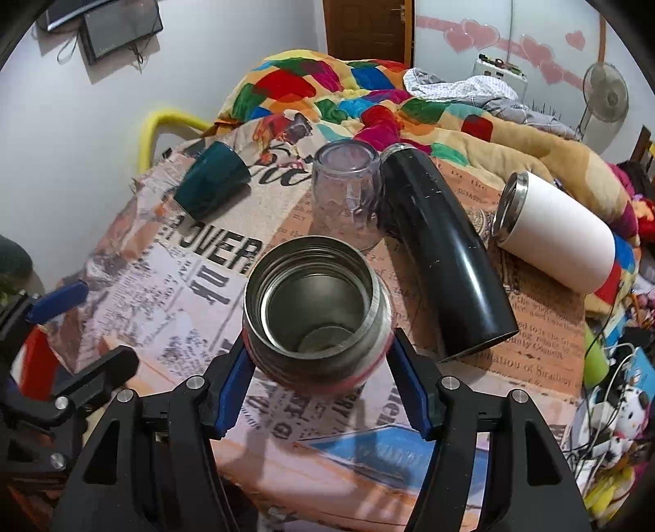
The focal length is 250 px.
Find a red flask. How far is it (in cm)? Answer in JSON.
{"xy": [315, 311], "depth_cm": 11.1}
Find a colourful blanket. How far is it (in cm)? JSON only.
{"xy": [311, 82], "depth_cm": 58.5}
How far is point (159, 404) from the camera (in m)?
0.064
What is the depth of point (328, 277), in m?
0.102
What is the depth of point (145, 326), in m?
0.224
